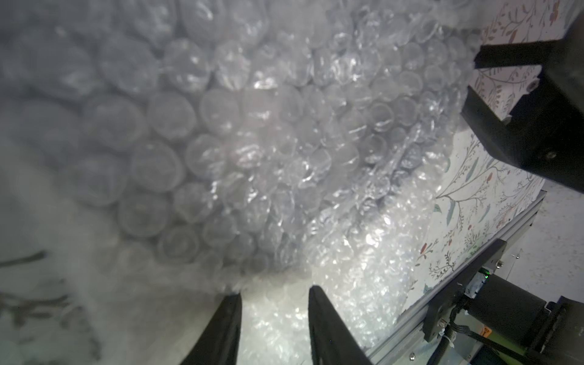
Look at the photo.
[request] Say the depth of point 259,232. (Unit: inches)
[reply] Roughly 3.3 inches.
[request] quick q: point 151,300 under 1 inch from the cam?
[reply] No.
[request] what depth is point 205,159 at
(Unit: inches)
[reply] Roughly 2.6 inches.
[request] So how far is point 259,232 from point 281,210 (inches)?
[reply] Roughly 0.5 inches.
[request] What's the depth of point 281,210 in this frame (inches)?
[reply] Roughly 3.3 inches.
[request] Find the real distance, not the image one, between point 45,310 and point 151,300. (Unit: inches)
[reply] Roughly 1.1 inches.
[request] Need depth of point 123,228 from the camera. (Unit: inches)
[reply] Roughly 2.4 inches.
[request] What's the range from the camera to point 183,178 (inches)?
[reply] Roughly 2.5 inches.
